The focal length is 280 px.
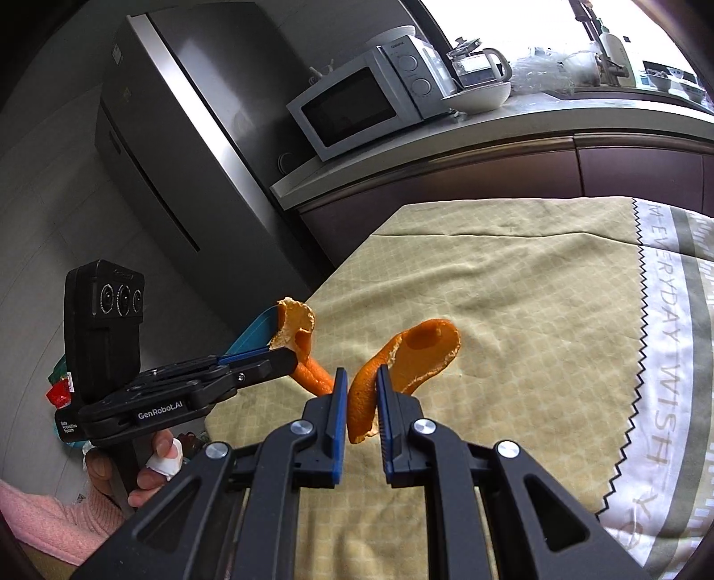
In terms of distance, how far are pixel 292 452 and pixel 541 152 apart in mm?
545

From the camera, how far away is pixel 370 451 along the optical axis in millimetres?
167

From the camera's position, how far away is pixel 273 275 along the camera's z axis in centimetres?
87.3

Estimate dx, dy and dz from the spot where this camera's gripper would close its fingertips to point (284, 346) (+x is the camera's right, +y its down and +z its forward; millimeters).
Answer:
(-50, -12, 43)

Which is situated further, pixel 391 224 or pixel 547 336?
pixel 391 224

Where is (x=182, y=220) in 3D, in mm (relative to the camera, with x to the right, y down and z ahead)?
(-691, -347, 865)

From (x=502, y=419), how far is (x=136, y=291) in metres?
0.267

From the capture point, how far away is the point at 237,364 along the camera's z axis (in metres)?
0.153

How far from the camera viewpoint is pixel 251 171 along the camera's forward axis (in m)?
0.665

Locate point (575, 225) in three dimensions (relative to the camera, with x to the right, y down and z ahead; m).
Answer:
(0.214, -0.084, 0.200)

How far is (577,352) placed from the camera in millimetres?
137

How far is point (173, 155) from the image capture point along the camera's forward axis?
611mm

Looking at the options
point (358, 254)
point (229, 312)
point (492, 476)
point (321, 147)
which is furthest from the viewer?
point (229, 312)

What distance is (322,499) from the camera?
6.07 inches

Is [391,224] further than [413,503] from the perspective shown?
Yes

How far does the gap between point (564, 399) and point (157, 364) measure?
1634 millimetres

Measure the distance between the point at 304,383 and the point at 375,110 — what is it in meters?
0.715

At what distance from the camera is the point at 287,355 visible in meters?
0.172

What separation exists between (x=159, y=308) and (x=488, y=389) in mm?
1562

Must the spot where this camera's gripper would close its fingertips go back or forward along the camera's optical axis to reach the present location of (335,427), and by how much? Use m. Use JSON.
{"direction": "back", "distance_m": 0.050}

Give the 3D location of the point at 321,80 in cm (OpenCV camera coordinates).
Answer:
(-10.6, -64.0, 56.1)

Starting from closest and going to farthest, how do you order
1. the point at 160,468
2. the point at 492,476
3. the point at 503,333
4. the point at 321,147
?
1. the point at 492,476
2. the point at 160,468
3. the point at 503,333
4. the point at 321,147

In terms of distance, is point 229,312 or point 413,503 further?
point 229,312

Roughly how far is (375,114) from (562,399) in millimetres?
754

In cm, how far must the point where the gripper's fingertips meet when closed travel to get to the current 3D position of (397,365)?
2.0

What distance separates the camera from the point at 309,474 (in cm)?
6.4

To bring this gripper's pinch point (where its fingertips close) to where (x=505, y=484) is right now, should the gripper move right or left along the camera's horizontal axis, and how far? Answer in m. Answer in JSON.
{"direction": "right", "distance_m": 0.036}
